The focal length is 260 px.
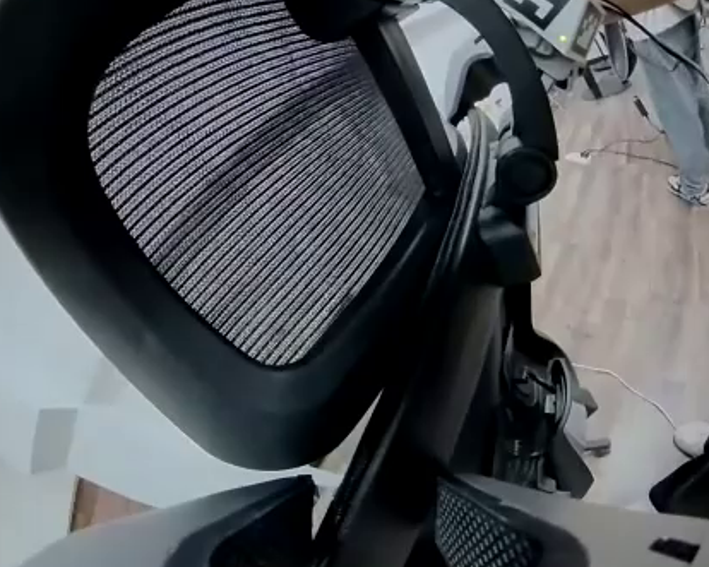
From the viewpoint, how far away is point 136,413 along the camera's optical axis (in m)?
1.085

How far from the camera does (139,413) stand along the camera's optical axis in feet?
3.608

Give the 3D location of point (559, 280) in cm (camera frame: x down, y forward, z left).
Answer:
(-6.5, 112.0, -103.9)

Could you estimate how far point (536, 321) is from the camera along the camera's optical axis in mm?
1077

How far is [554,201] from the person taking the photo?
1.456m

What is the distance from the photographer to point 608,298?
0.874 meters

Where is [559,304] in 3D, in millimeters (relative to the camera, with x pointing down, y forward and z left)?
(55, 1044, -983)

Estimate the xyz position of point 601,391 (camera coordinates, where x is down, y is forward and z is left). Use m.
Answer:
(0.361, 0.683, -0.954)

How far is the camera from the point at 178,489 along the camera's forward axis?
3.336 ft

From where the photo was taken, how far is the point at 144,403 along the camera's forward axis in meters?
1.180

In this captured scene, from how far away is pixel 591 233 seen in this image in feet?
3.700

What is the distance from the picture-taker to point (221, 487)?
3.711ft
